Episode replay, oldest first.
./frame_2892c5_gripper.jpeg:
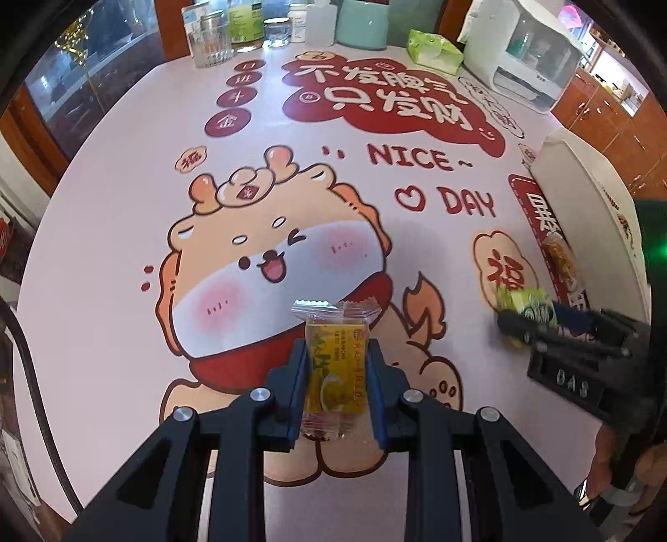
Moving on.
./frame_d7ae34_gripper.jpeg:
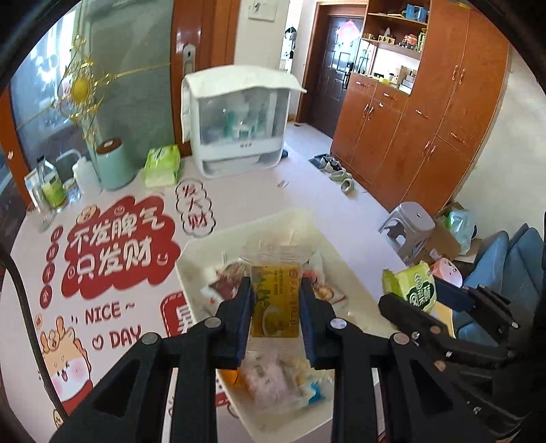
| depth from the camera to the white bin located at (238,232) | 34 cm. |
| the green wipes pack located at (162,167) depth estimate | 47 cm. |
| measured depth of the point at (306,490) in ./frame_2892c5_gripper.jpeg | 12 cm. |
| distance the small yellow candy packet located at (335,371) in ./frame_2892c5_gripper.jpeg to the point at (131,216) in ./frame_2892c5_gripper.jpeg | 22 cm. |
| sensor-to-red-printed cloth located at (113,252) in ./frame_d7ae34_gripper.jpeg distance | 36 cm. |
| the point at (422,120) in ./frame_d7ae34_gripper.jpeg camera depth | 110 cm. |
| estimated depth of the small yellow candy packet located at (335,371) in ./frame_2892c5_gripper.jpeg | 11 cm. |
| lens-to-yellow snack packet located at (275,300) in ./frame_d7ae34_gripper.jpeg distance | 11 cm. |
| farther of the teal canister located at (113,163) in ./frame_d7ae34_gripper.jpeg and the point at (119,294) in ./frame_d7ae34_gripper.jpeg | The teal canister located at (113,163) in ./frame_d7ae34_gripper.jpeg. |
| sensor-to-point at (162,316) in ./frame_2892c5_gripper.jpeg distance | 15 cm. |
